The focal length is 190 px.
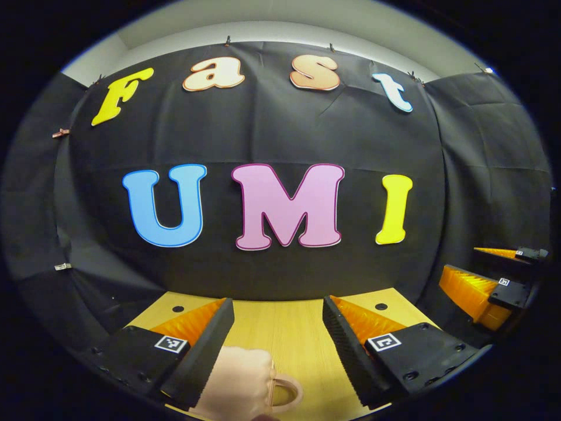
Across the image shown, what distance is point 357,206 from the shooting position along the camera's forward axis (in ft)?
1.994

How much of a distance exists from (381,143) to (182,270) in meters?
0.931

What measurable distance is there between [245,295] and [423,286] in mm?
892

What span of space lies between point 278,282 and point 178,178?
1.819 feet

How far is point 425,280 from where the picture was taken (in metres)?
0.680

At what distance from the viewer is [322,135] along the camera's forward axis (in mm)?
564

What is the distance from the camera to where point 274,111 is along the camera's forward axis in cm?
53.6

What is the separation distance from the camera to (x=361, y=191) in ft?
1.961

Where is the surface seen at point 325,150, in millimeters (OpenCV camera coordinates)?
(146, -223, 571)

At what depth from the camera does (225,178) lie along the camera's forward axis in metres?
0.565

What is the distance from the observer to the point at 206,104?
20.33 inches

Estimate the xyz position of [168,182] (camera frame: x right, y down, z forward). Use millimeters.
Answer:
(-379, -109, 549)

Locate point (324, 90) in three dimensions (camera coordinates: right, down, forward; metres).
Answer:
(0.159, -0.488, 0.526)

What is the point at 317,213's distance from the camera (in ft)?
1.957

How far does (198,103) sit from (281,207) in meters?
0.517

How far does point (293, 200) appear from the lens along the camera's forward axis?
1.924 ft

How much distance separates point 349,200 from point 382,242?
24.0 cm

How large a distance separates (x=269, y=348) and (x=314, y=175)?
641 mm
